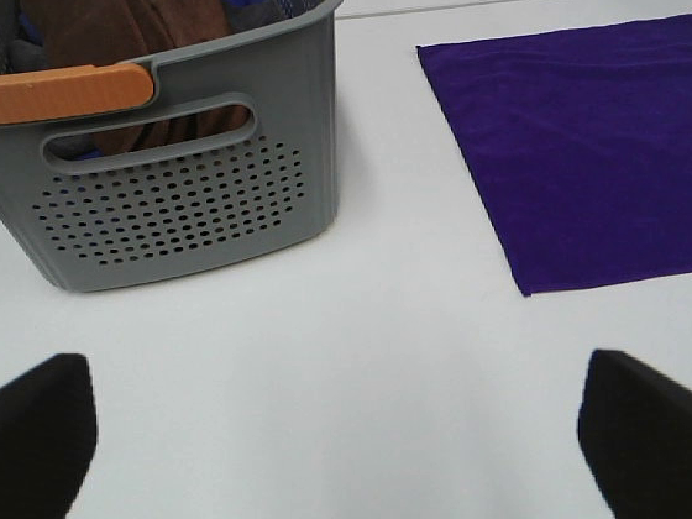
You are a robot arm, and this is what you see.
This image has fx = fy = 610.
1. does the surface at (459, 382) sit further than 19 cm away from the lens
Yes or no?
Yes
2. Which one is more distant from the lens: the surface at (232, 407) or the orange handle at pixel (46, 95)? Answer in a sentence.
Between the orange handle at pixel (46, 95) and the surface at (232, 407), the one that lies farther from the camera is the surface at (232, 407).
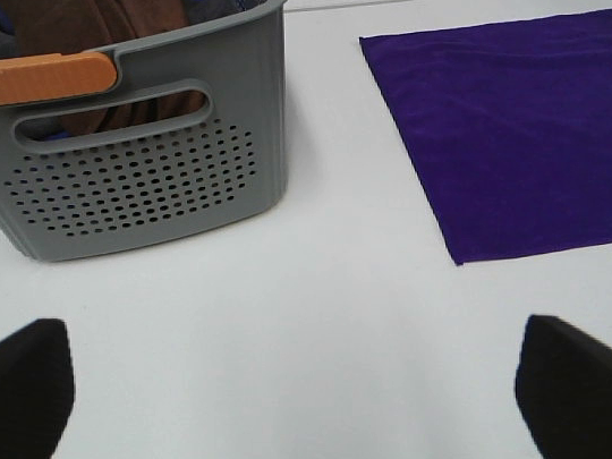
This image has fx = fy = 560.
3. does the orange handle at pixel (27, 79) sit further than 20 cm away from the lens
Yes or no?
Yes
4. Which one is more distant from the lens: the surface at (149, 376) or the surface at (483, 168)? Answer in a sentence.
Between the surface at (483, 168) and the surface at (149, 376), the one that lies farther from the camera is the surface at (483, 168).
